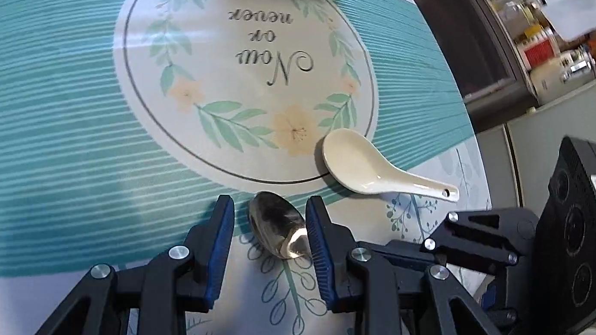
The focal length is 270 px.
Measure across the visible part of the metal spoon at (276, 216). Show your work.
True size ≈ 3.2 cm
Edge pixels: (272, 192), (283, 259)
Size in the image = √((283 - 272)² + (259 - 192)²) = 68 px
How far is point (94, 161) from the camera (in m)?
0.10
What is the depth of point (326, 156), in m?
0.15
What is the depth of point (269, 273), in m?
0.12
